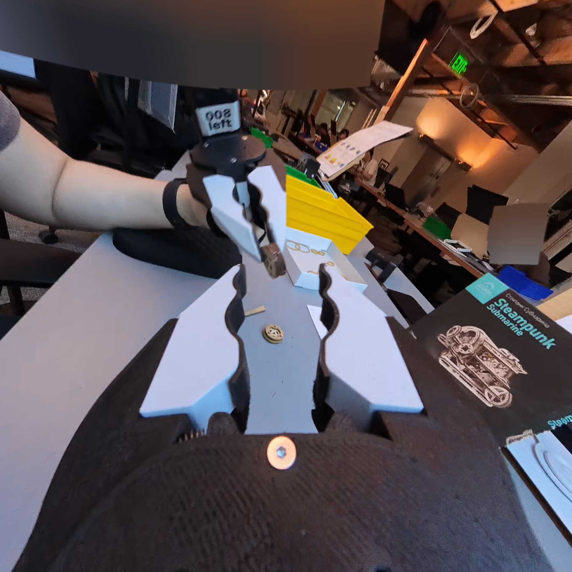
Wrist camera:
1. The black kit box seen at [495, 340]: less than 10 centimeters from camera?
No
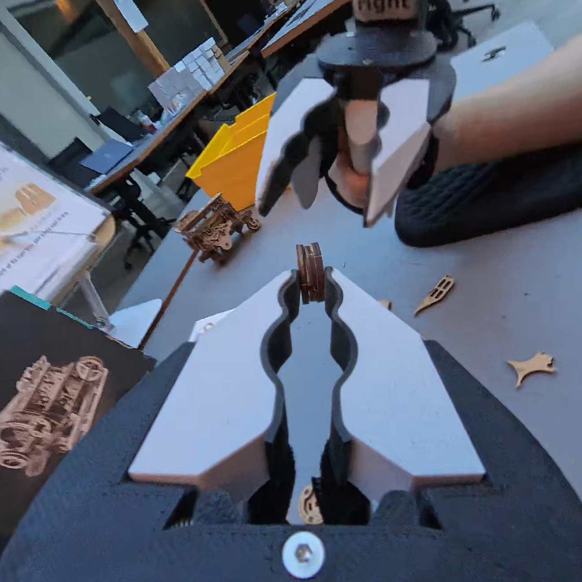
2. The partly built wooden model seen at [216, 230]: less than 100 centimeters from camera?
Yes
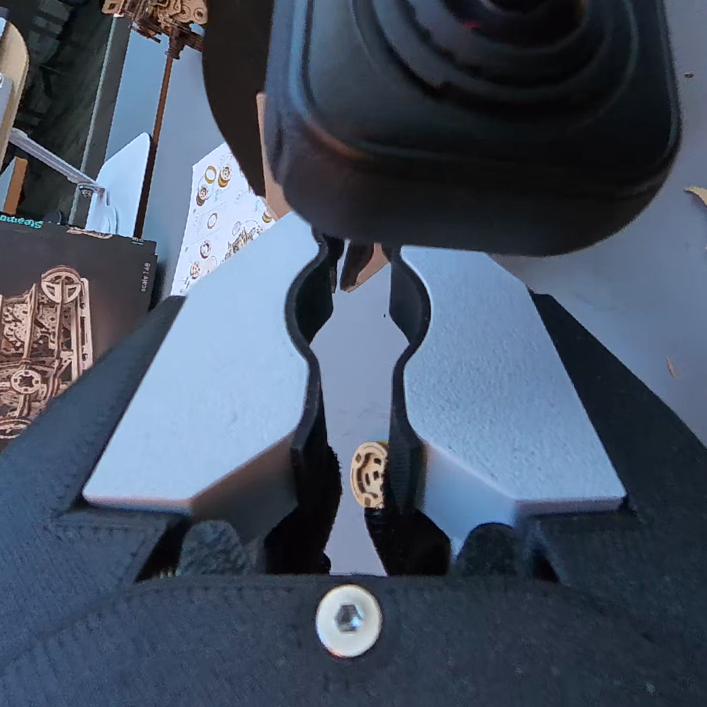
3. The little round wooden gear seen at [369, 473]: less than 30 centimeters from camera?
Yes
